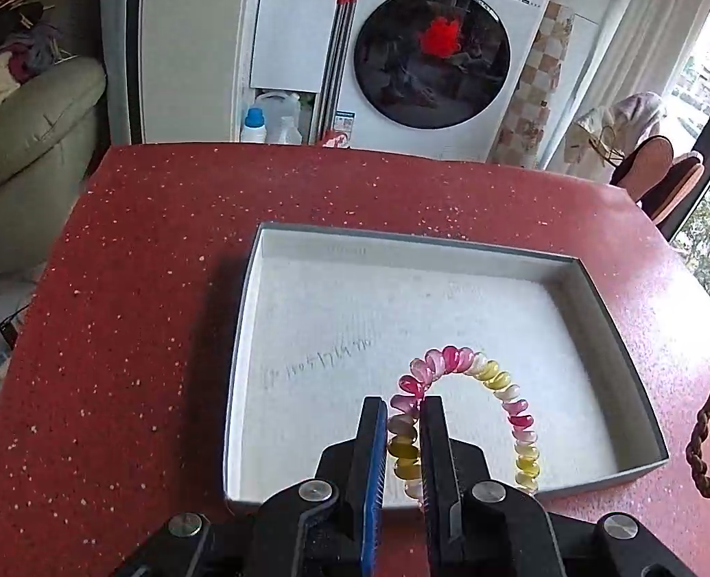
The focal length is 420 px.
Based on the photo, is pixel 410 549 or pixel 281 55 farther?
pixel 281 55

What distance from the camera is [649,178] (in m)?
0.84

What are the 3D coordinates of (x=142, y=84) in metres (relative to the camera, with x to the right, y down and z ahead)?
(-0.552, -0.513, 0.887)

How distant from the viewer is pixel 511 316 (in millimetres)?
337

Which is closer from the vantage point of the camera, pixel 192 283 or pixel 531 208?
pixel 192 283

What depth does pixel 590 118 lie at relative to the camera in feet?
3.15

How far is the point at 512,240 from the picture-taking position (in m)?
0.42

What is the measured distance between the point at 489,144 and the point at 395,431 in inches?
57.46

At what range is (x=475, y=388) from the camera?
28.2cm

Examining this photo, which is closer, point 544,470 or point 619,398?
point 544,470

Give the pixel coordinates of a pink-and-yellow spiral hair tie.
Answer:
[486, 375]

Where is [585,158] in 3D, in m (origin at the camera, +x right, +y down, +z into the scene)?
(0.644, -0.377, 1.034)

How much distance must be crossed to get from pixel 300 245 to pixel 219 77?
0.80 m

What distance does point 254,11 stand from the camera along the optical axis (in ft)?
3.26

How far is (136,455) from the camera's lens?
0.22 meters

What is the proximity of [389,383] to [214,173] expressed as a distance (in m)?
0.29

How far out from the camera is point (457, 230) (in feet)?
1.36

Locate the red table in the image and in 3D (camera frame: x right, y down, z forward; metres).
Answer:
(125, 381), at (-0.156, 0.060, 0.250)

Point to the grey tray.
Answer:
(606,305)

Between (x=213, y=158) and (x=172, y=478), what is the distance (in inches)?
13.50
